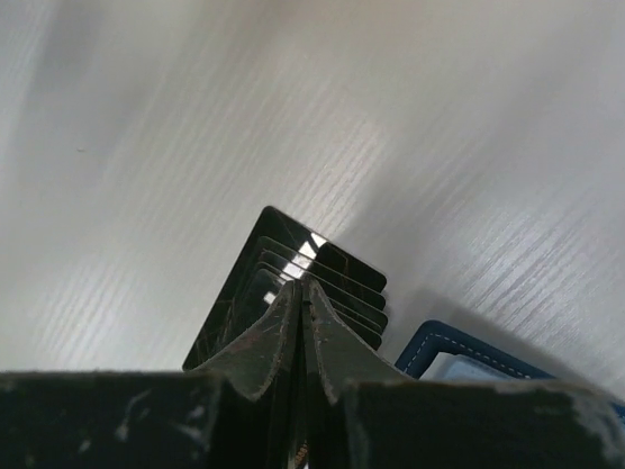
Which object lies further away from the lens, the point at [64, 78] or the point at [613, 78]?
The point at [64, 78]
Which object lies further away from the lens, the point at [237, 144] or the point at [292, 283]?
The point at [237, 144]
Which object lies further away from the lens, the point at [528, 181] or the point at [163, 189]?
The point at [163, 189]
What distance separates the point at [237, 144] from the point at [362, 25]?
6.1 cm
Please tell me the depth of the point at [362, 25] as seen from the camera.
14.6 cm
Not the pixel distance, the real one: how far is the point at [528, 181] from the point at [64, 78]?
18.1 cm
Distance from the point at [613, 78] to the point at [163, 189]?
16.0 cm
